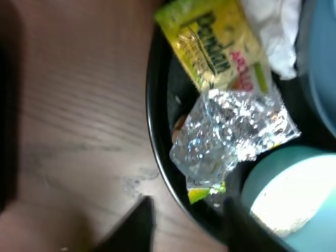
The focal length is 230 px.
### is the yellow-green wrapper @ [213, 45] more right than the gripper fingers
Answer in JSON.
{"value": true}

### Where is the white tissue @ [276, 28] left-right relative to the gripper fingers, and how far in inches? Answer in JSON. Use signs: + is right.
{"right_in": 2.4}

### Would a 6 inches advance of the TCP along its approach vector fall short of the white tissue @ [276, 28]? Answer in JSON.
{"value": false}

